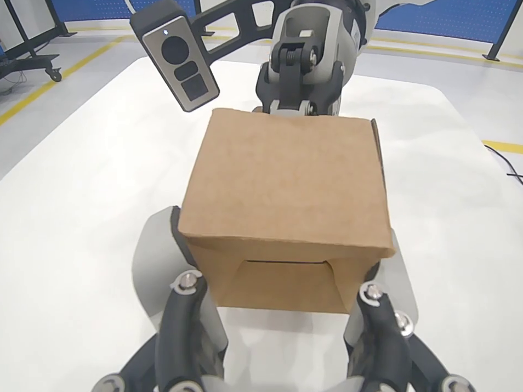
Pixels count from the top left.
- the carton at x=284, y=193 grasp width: 3.1 inches
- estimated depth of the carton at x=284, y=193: 4.1 inches
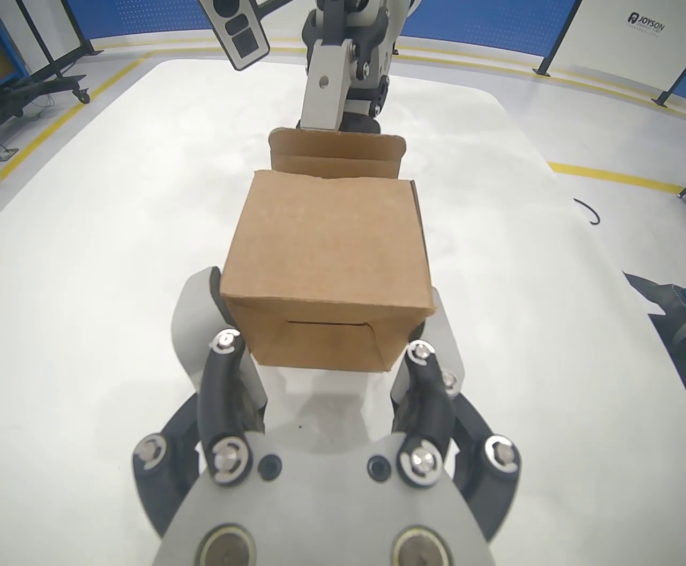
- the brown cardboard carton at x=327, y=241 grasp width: 3.1 inches
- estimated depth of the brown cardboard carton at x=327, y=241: 4.2 inches
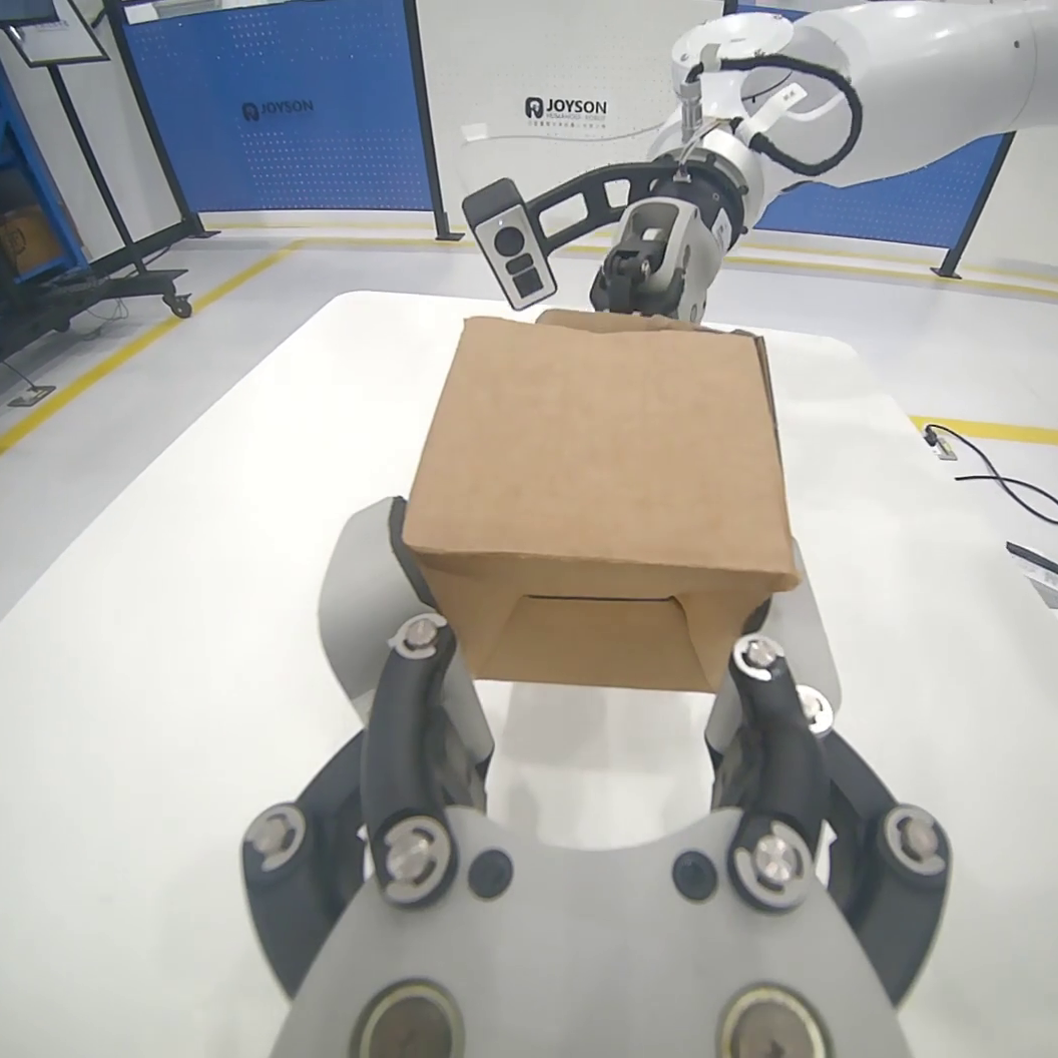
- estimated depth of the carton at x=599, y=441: 4.3 inches
